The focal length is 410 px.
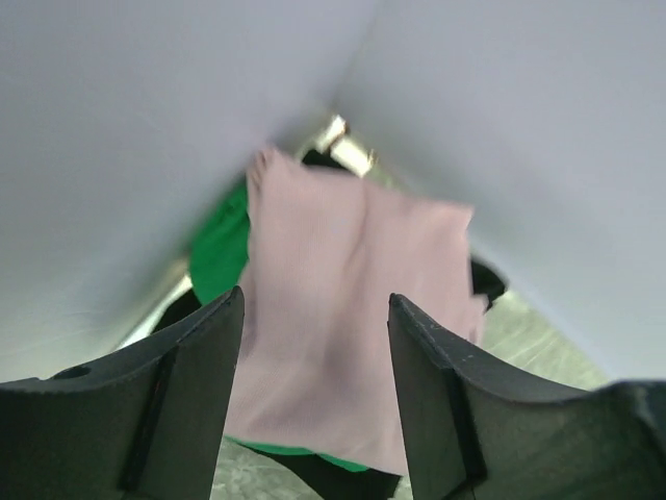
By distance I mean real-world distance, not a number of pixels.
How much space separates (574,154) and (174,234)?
239 millimetres

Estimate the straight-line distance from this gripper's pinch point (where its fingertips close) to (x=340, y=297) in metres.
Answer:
0.120

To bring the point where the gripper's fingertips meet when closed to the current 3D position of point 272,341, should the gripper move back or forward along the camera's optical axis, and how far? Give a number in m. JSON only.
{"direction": "forward", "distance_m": 0.099}

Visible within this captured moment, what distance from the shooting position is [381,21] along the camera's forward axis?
0.256 meters

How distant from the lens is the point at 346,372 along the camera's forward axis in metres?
0.257

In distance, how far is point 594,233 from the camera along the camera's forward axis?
0.272 m

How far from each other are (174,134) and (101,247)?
0.189ft

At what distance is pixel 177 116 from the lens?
0.144 metres

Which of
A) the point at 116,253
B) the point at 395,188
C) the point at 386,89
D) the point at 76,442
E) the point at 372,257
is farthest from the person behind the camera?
the point at 395,188

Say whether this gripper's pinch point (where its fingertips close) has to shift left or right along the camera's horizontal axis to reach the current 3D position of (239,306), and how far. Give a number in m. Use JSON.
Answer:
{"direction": "left", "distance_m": 0.027}

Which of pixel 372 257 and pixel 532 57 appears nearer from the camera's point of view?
pixel 532 57

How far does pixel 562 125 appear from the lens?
0.226 m

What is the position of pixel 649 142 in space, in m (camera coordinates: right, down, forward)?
(0.159, -0.055, 0.201)

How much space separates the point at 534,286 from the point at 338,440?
23.1 centimetres

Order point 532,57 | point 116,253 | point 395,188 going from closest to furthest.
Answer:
1. point 116,253
2. point 532,57
3. point 395,188

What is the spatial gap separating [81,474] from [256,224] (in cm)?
20.2

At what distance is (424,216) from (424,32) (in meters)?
0.122

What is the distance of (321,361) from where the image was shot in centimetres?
25.6

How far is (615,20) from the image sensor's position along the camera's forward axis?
172 mm

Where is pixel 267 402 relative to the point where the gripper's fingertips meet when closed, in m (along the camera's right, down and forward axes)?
(-0.032, 0.071, 0.092)

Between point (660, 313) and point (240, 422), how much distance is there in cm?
29.7

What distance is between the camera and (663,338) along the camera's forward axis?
0.305m

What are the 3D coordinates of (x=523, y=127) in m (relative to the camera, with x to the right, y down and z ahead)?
(0.117, -0.076, 0.245)

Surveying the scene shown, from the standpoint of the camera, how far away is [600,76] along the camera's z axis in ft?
0.634

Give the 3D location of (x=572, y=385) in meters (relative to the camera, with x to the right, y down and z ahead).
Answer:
(0.228, 0.126, 0.382)

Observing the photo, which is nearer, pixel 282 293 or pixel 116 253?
pixel 116 253

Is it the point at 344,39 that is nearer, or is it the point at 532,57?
the point at 532,57
